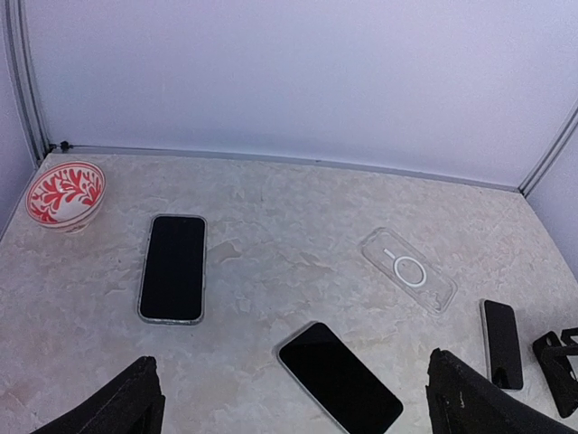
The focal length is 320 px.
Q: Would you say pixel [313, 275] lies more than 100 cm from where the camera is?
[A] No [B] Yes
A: [A]
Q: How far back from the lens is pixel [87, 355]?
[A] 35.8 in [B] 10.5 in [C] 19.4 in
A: [B]
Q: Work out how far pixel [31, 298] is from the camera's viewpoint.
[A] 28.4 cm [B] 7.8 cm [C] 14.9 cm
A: [A]
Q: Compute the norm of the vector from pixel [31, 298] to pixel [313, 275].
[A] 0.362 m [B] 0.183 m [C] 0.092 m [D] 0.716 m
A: [A]
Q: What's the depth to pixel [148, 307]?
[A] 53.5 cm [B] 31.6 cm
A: [B]
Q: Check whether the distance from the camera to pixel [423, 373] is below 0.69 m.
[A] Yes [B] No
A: [A]
